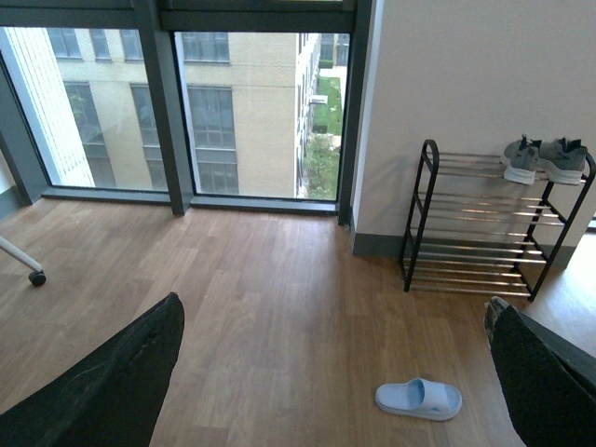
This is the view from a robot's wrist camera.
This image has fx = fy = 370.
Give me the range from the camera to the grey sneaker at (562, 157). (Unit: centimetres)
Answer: 101.4 centimetres
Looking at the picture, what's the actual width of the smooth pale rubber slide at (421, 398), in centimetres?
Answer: 9.0 centimetres
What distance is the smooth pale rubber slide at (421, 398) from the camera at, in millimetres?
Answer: 905 millimetres
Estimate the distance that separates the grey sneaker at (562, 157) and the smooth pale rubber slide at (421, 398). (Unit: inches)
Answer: 29.6 inches
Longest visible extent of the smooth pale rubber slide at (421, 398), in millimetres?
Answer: 205 millimetres
